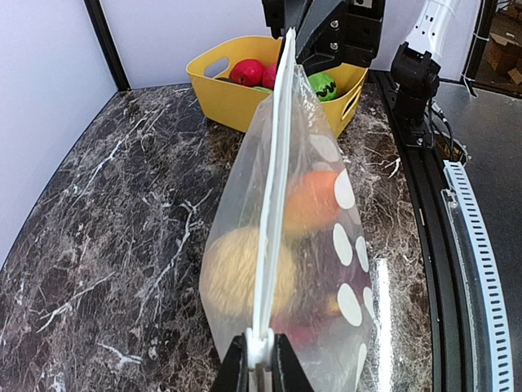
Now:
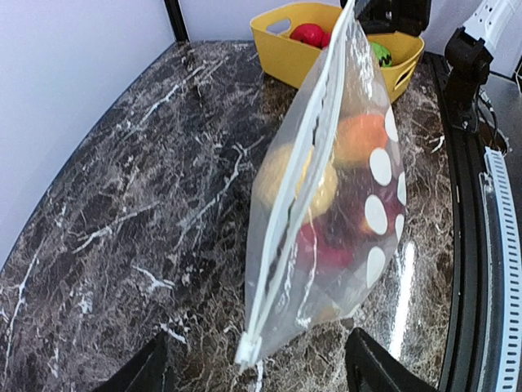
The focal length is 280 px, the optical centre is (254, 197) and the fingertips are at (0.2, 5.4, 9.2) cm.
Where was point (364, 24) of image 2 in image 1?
[307, 62]
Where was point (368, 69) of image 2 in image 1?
[313, 121]
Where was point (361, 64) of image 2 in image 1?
[306, 116]
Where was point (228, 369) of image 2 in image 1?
out of view
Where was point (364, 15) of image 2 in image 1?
[306, 52]
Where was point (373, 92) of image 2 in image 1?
[322, 146]
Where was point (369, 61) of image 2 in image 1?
[314, 111]
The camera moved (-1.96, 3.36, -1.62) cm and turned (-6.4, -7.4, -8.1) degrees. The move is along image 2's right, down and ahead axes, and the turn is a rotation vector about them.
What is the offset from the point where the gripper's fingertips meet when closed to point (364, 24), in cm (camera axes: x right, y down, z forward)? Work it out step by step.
Match in image 1: (307, 62)
Lens distortion: too large to triangulate
Depth by eye ~ 21.0 cm
Right of the camera ~ 10.2 cm
Down from the camera ~ -15.9 cm
Offset = (right, down, depth) - fingertips = (10.2, -15.9, 21.0) - (0.2, 5.4, 9.2) = (10.0, -21.3, 11.8) cm
Between the fingers? no
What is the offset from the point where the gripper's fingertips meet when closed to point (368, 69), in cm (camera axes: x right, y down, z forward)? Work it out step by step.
Match in image 1: (313, 121)
Lens distortion: too large to triangulate
Depth by eye ~ 18.8 cm
Right of the camera ~ 8.8 cm
Down from the camera ~ -9.8 cm
Offset = (right, down, depth) - fingertips = (8.8, -9.8, 18.8) - (0.2, 5.4, 9.2) = (8.6, -15.2, 9.6) cm
Between the fingers? no
